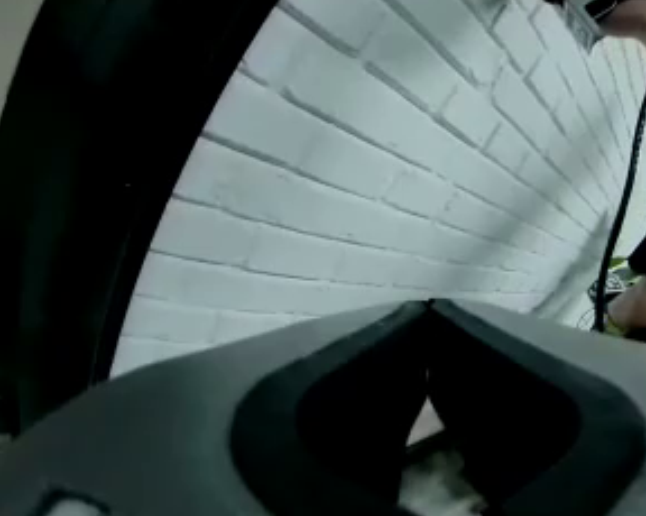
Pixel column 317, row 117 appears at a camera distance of 31.3 cm.
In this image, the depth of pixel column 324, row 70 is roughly 28.2 cm.
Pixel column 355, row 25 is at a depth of 26.2 cm.
